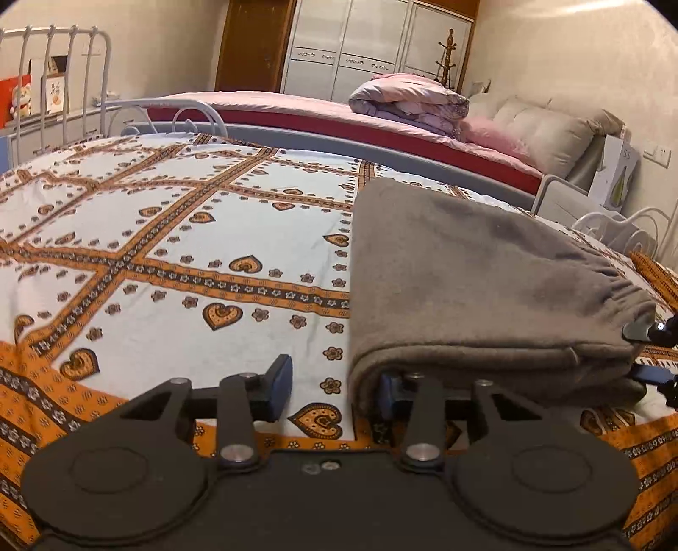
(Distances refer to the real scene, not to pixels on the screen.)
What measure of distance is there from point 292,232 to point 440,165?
1.037 meters

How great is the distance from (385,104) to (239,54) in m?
3.414

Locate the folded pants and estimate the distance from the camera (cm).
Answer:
[478,280], 19.6 cm

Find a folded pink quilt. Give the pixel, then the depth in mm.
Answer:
(407, 101), 1194 mm

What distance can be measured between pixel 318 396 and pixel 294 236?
0.580ft

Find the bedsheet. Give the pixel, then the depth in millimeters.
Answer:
(191, 254), 240 millimeters

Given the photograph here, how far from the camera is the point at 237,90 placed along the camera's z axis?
3.537m

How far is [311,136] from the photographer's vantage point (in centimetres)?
109.5

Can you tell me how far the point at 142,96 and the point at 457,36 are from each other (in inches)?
142.10

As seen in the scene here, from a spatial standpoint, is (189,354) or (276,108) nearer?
(189,354)

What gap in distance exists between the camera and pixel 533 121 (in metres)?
1.293

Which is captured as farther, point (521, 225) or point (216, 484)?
point (521, 225)

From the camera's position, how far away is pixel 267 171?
18.30 inches

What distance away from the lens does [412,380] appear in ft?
0.346

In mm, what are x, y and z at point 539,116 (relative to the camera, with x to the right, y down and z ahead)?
(1138, -938, 1264)

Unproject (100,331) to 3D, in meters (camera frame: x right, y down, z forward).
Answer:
(-0.143, 0.027, 0.155)

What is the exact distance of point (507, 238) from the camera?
0.256 meters

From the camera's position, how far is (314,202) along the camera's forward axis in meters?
0.382

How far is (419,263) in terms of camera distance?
0.192 meters

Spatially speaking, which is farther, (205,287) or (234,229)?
(234,229)
